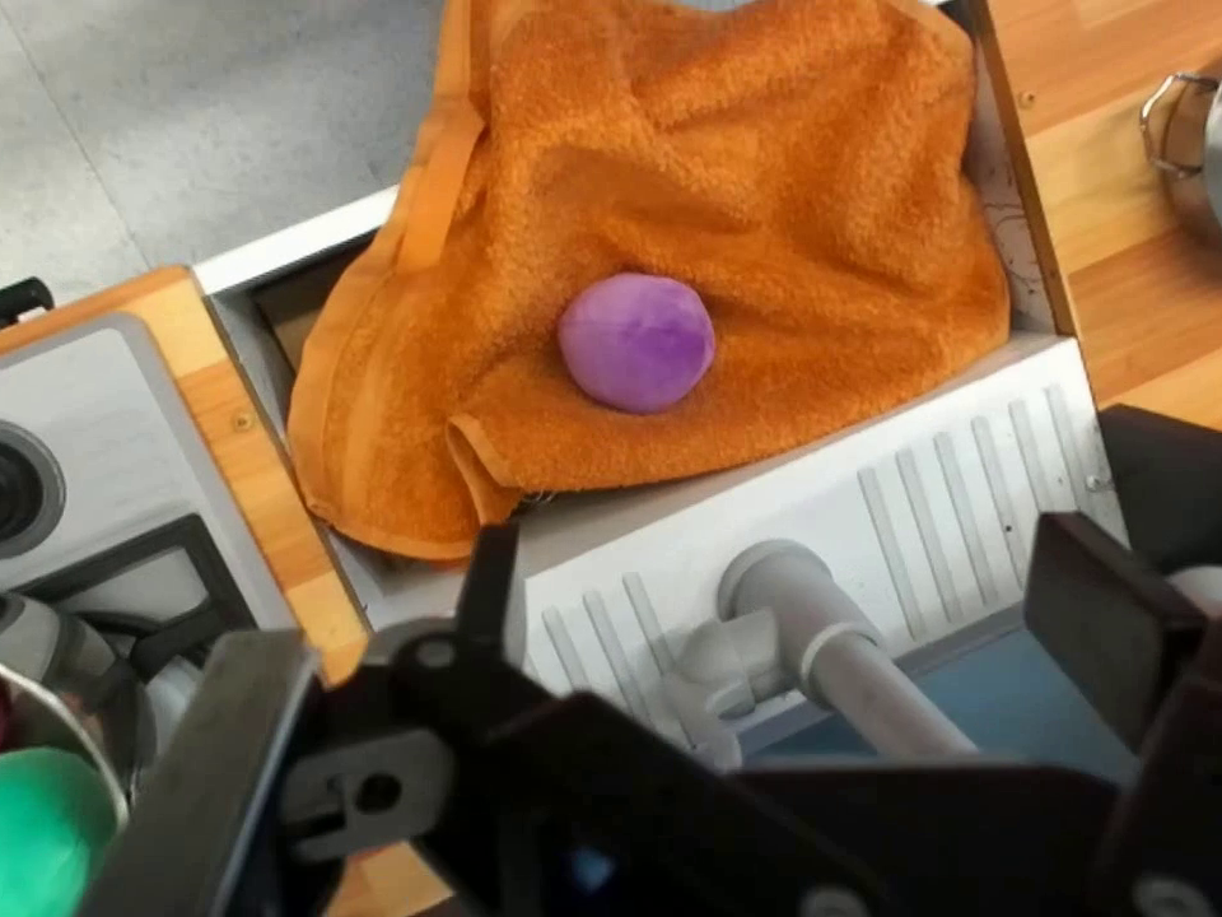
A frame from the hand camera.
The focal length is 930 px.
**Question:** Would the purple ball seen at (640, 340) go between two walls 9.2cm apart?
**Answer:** yep

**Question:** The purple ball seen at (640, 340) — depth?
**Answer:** 390mm

